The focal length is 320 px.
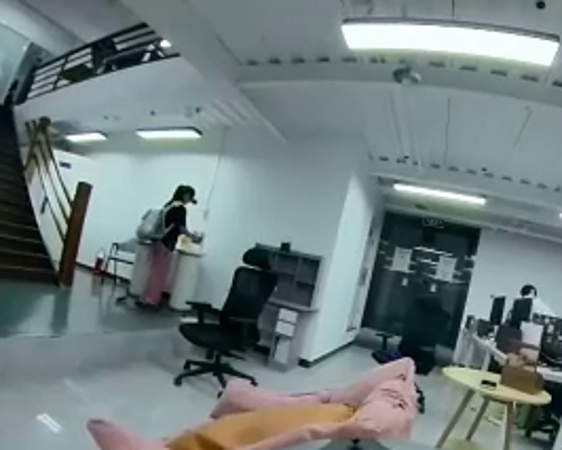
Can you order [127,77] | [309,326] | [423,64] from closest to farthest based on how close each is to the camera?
[423,64]
[309,326]
[127,77]

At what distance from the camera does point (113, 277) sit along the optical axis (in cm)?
477.6

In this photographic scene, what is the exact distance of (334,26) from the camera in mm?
2259

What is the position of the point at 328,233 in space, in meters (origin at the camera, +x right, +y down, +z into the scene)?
(0.536, 0.090, 3.637)

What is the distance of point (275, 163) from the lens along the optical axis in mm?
4143

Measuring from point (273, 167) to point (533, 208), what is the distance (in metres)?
3.751

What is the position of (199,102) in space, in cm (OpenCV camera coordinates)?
(-103.4, -154.4, 406.2)

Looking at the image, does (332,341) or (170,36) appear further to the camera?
(332,341)

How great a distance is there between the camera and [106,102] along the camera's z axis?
454.5 cm

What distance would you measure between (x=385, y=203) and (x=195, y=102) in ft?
10.669

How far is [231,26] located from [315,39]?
699mm

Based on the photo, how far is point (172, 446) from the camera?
73.4 cm

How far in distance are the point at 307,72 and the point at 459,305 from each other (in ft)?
13.251

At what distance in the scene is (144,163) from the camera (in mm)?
5105

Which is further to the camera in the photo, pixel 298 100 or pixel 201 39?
pixel 298 100

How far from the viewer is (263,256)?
2.766 metres

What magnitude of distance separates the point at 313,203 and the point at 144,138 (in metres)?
3.219

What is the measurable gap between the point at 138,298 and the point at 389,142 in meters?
3.561

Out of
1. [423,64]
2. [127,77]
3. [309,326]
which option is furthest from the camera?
[127,77]

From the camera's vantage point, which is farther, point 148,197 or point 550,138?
point 148,197

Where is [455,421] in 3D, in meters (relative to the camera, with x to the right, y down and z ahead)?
(0.883, 1.005, 1.286)

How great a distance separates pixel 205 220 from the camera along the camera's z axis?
4.341 meters

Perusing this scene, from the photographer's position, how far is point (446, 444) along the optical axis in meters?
1.309
